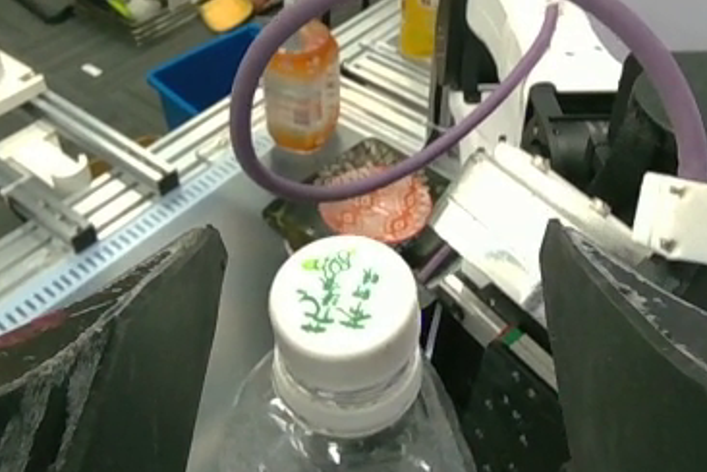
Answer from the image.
(1) To grasp the white cap at pixel (344, 296), what opening width is needed?
(a) 110 millimeters (b) 54 millimeters (c) 27 millimeters
Solution: (c)
(2) how far is it the white cap at pixel (344, 296) to the bottle at pixel (348, 469)
(a) 40 millimeters (b) 28 millimeters
Solution: (a)
(3) Sanity check: how long is the white cap at pixel (344, 296) really?
(a) 220 millimeters (b) 69 millimeters (c) 39 millimeters (d) 123 millimeters
Solution: (c)
